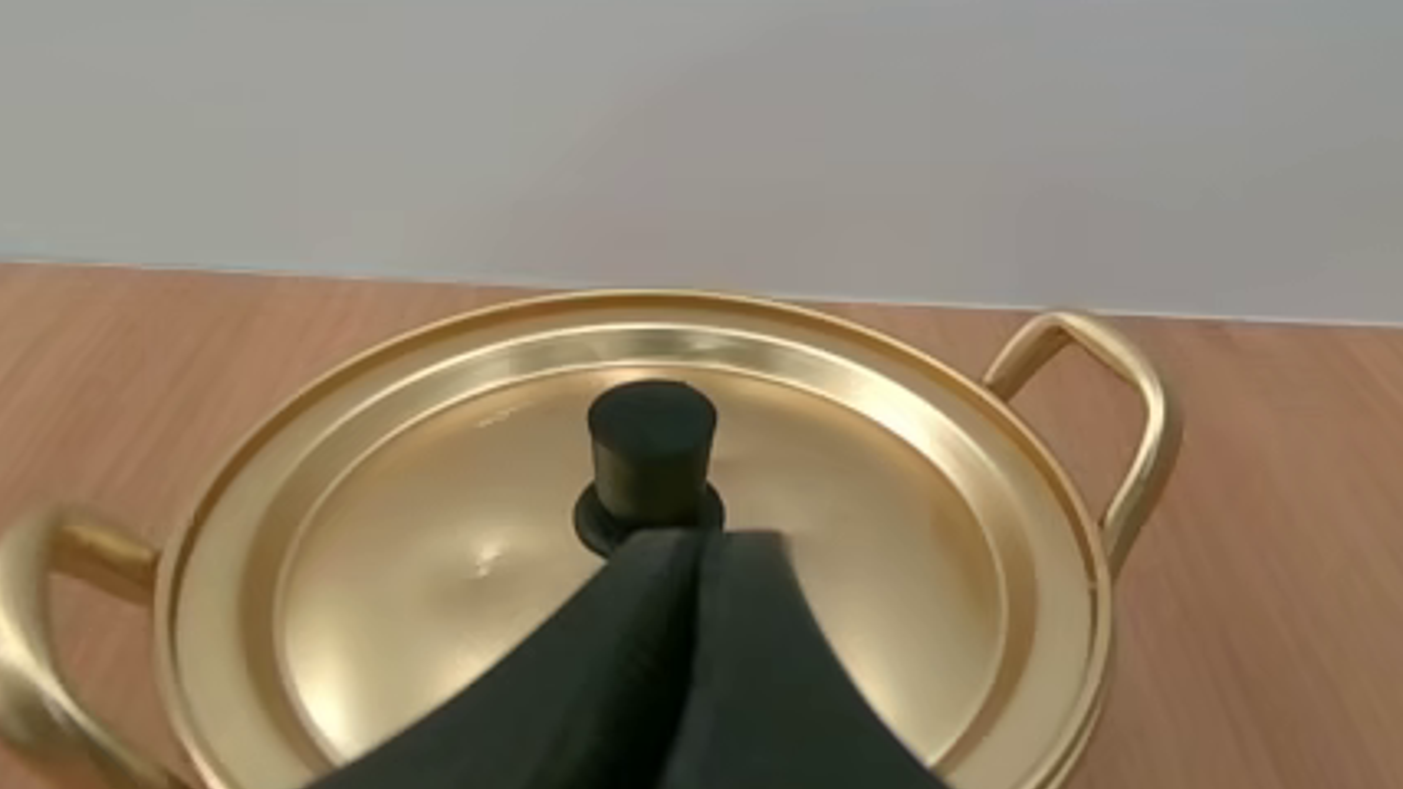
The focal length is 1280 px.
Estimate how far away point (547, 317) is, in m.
0.292
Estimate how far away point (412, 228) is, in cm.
42.8
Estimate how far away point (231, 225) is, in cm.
42.3
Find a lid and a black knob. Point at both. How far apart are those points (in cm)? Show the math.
Lid: pixel (389, 534), depth ≈ 23.5 cm
Black knob: pixel (652, 425), depth ≈ 22.9 cm
Difference across the image ≈ 5.4 cm
Depth difference = 23.5 - 22.9 = 0.6 cm
Total distance = √(difference across the image² + depth difference²) = √(5.4² + 0.6²) = 5.4 cm
